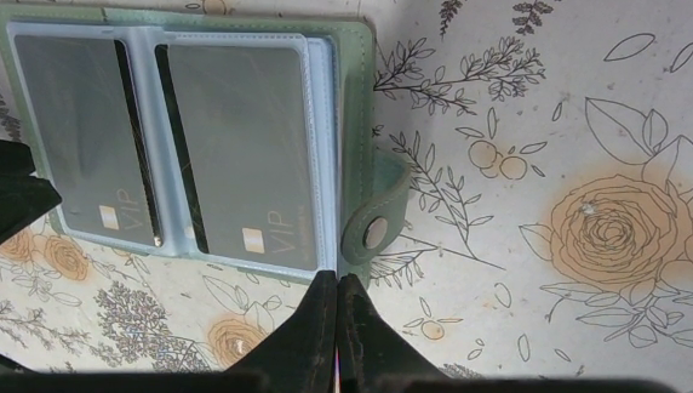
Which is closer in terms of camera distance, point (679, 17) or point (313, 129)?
point (679, 17)

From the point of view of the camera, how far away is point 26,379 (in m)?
0.033

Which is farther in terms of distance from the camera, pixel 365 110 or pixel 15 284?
pixel 15 284

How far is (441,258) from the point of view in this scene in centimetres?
19.1

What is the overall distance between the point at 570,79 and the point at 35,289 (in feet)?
0.949

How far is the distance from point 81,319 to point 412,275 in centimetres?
19.8

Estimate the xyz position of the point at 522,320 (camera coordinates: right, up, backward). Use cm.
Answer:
(6.5, -4.6, -19.1)

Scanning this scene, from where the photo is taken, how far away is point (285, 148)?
179 mm

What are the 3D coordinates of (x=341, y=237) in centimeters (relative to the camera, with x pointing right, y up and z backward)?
(-0.2, -1.4, -18.5)

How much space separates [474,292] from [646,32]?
0.329ft

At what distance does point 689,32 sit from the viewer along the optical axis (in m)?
0.136

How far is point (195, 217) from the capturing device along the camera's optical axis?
208 millimetres

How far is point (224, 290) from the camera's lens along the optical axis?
237mm

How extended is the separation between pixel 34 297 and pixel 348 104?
23.5cm

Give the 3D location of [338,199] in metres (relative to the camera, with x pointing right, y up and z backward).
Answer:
(-0.003, -0.001, -0.182)

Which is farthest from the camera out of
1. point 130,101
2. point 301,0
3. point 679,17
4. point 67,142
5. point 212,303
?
point 212,303

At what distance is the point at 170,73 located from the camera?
181 millimetres

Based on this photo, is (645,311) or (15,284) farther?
(15,284)

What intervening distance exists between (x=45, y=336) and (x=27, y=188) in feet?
0.473

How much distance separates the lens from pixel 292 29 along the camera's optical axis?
17.2cm

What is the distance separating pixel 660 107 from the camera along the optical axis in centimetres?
14.6

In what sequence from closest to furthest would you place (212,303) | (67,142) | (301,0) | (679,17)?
(679,17)
(301,0)
(67,142)
(212,303)

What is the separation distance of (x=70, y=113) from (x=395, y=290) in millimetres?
146
